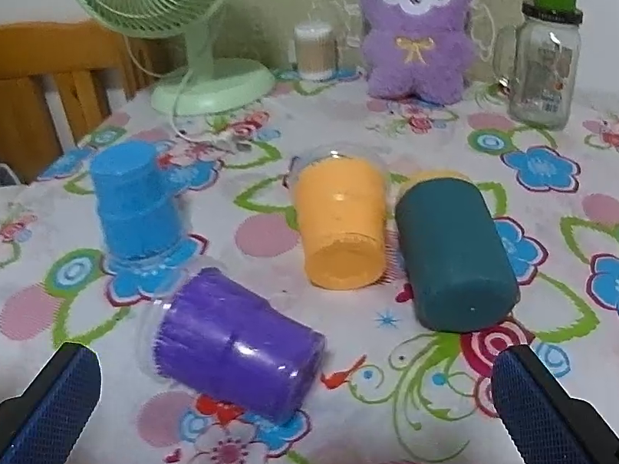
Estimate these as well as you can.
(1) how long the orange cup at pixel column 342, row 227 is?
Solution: approx. 9.7 centimetres
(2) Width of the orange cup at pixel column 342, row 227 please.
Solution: approx. 6.3 centimetres
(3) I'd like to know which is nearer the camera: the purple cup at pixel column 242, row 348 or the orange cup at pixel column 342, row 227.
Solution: the purple cup
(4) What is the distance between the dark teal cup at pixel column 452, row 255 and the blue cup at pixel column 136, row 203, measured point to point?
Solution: approx. 22.2 centimetres
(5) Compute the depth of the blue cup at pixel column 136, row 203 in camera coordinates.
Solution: approx. 33.4 centimetres
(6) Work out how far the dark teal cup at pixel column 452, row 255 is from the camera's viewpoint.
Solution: approx. 26.8 centimetres
